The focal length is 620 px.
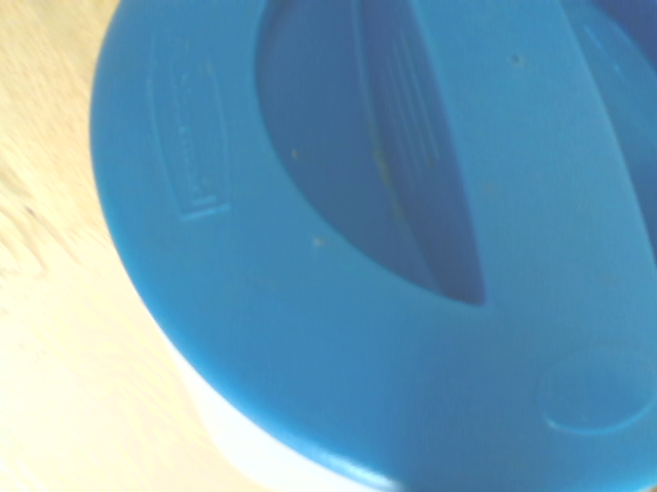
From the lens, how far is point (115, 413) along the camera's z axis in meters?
0.422

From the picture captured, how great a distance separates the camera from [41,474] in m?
0.431

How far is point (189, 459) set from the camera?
1.517ft

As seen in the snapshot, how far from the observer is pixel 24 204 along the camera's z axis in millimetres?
331

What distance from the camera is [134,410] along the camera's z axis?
42.5 cm

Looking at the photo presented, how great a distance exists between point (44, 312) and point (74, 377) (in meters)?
0.054

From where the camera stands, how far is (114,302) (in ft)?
1.238

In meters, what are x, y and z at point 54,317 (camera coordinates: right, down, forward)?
(-0.162, 0.041, 0.371)

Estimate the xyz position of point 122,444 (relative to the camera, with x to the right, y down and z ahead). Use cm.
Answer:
(-14.3, 13.7, 43.7)

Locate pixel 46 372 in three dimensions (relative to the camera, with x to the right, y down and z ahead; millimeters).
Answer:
(-175, 78, 390)

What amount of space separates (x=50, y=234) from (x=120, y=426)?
0.511ft

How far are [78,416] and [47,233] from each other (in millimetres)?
140

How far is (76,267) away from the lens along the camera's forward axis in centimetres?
35.8

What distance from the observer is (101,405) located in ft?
1.361

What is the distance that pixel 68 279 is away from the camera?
36.1 centimetres
